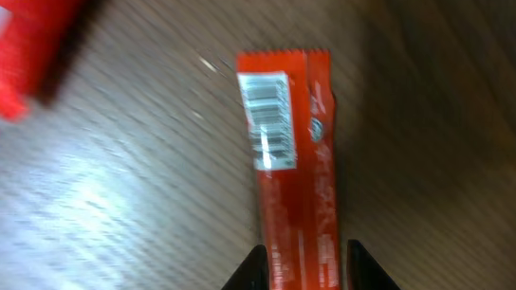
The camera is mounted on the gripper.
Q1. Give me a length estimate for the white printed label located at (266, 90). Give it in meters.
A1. 0.031

